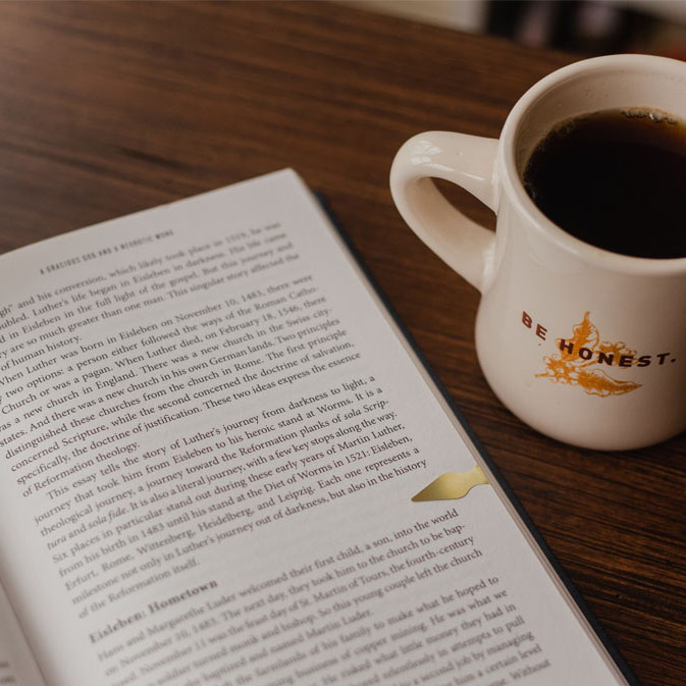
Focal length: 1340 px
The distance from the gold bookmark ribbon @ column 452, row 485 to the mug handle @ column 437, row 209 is 9 cm.
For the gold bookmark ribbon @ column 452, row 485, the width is 1 cm.
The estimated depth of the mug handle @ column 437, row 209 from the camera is 43 cm.
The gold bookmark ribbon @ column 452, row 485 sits 41 cm from the camera.
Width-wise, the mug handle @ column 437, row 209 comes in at 3 cm.
